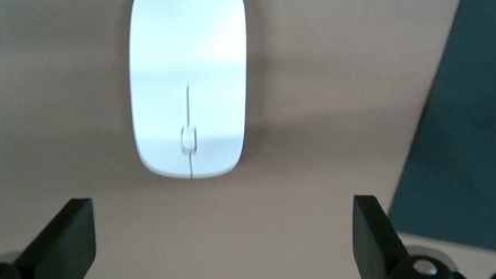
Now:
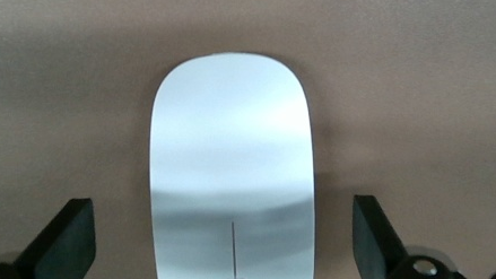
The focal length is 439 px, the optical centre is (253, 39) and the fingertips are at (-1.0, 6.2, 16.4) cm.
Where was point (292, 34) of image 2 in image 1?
out of view
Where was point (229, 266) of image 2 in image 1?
[184, 117]
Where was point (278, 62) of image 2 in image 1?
out of view
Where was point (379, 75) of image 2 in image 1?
out of view
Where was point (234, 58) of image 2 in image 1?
out of view
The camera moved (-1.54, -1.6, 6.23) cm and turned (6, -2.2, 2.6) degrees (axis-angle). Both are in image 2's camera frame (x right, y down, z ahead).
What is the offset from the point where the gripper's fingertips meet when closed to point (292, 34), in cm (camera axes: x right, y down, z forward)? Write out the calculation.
Same point in image 1: out of view, so can't triangulate
Estimated depth ≈ 16.9 cm
Right of the camera = (x - centre x) · depth / focal length = (292 - 253) · 16.9 / 439 = 1.5 cm
Down from the camera = (y - centre y) · depth / focal length = (34 - 39) · 16.9 / 439 = -0.2 cm
From the fingertips = (right, down, depth) - fingertips = (1.5, -0.2, 16.9) - (-1.0, 6.2, 16.4) = (2.5, -6.4, 0.5) cm
Would the fingertips close on that exact spot? no
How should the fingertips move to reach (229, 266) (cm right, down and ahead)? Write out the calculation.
Same point in image 1: (184, 117)
Lens distortion: small
With the camera's turn undone = (184, 117) rotated by (-6, 2.2, -2.6) degrees = (204, 168)
Shift in y = 168 - 266 = -98 px
Pixels from centre = 168 - 39 = 129 px
Depth = (focal length · move down - pixels from centre · move ahead) / shift = (439 · (-1.6) - 129 · 6.23) / (-98) = (-702.4 - 803.67) / (-98) = -1506.07 / (-98) = 15.4 cm
Right of the camera = (x - centre x) · depth / focal length = (229 - 253) · 15.4 / 439 = -0.8 cm
Down from the camera = (y - centre y) · depth / focal length = (266 - 39) · 15.4 / 439 = 8.0 cm
From the fingertips = (right, down, depth) - fingertips = (-0.8, 8.0, 15.4) - (-1.0, 6.2, 16.4) = (0.2, 1.8, -1.0) cm
Would the fingertips close on that exact spot? maybe
